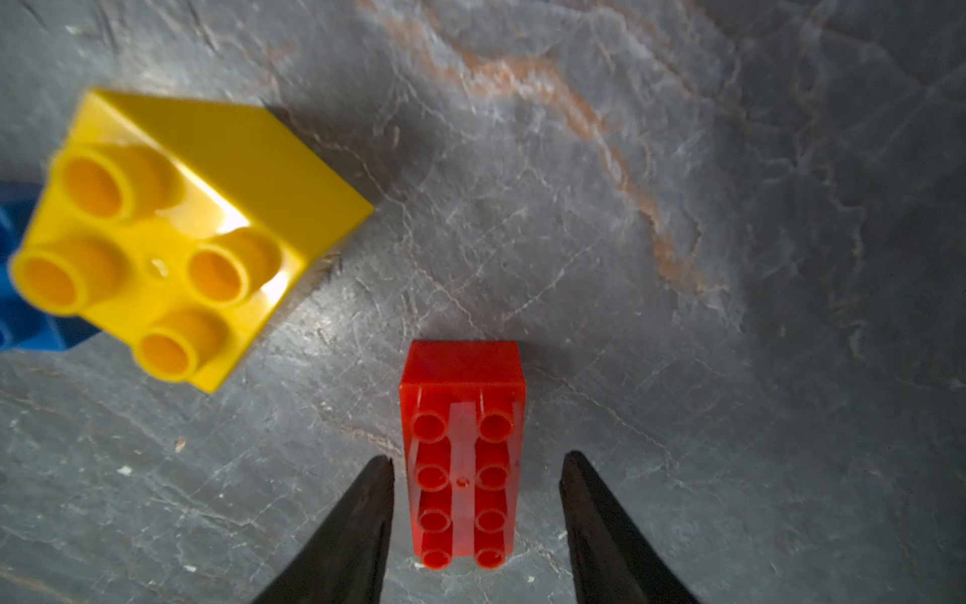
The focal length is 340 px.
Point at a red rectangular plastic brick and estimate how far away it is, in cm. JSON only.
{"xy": [461, 388], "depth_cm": 8.3}
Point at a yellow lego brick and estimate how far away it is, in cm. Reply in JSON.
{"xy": [192, 208], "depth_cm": 4.7}
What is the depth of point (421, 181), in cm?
8.3
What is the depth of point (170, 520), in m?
0.13
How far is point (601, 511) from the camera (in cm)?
7.5
